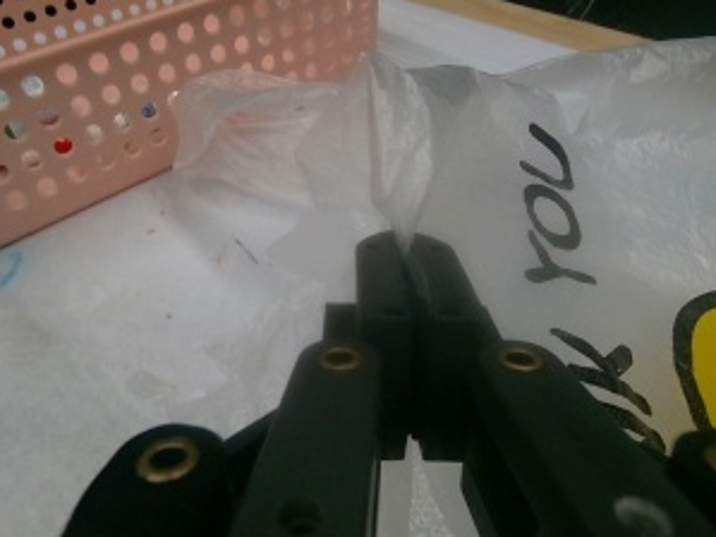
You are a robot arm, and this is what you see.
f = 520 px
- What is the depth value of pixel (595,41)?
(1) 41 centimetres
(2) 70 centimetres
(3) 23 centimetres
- 1
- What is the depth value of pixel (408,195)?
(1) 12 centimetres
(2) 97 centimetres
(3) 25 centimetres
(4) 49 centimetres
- 1
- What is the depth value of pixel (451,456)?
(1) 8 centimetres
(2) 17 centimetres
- 1
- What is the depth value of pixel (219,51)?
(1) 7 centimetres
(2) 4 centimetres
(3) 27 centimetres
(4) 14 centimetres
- 3
